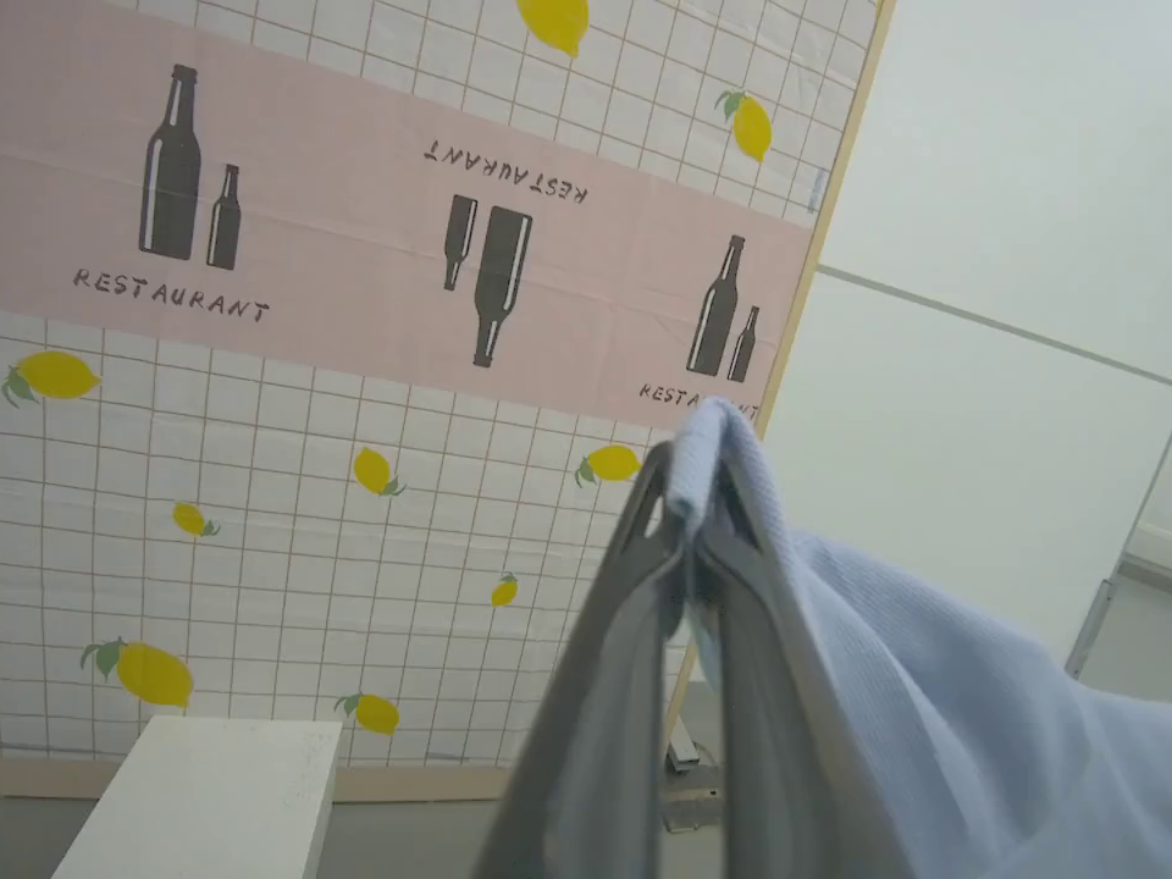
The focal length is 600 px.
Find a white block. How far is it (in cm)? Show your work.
Pixel: (214, 807)
Edges: (101, 797), (331, 797)
Span in the image = 331 − 101 = 230 px
True span ≈ 22.8 cm
Distance = focal length × true span ÷ span in the image = 600 × 22.8 ÷ 230 = 59.5 cm
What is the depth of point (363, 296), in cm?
63.9
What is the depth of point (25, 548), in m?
0.62
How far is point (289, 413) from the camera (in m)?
0.65
